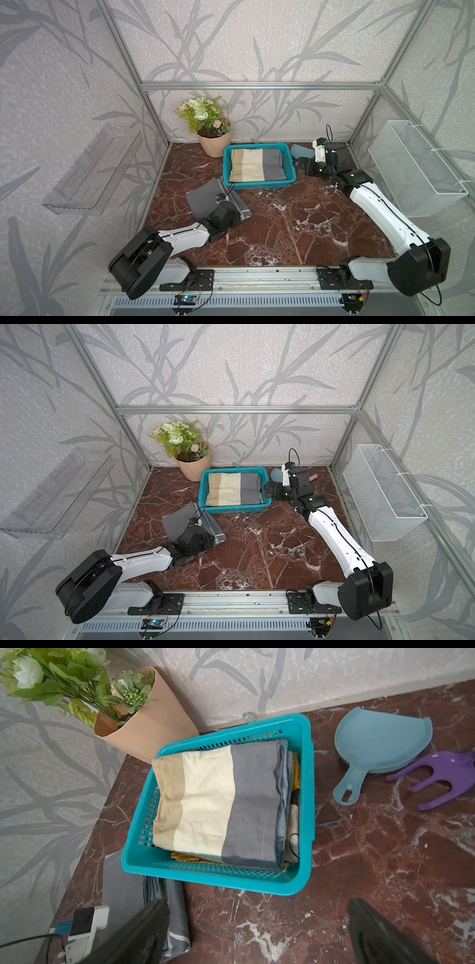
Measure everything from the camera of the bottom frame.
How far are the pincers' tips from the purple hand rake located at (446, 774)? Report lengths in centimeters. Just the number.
35.4
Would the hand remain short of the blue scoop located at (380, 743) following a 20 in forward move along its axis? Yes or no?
no
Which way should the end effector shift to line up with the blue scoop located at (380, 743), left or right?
right
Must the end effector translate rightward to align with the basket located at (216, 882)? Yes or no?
no
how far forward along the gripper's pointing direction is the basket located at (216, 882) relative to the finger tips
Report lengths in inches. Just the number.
4.9
